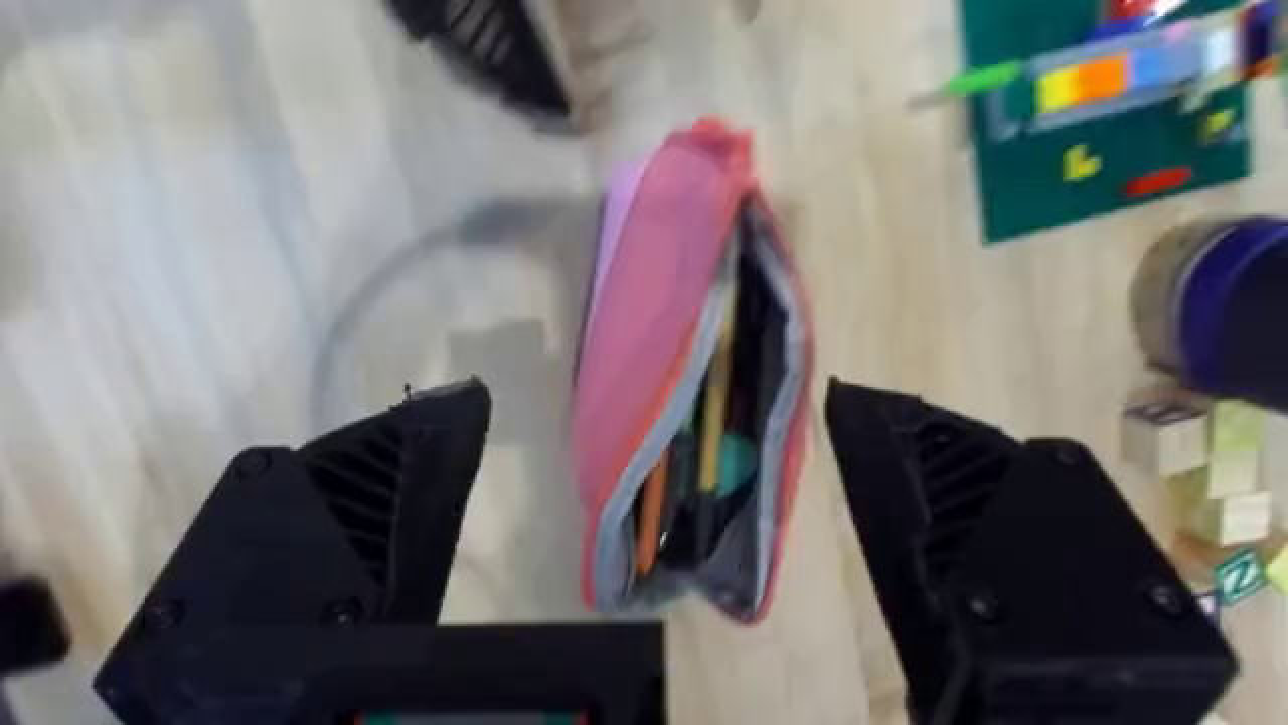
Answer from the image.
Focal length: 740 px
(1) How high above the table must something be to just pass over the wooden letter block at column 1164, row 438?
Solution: approx. 2.8 cm
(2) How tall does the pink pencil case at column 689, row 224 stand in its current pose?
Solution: approx. 10.0 cm
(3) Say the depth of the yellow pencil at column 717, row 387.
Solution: approx. 36.2 cm
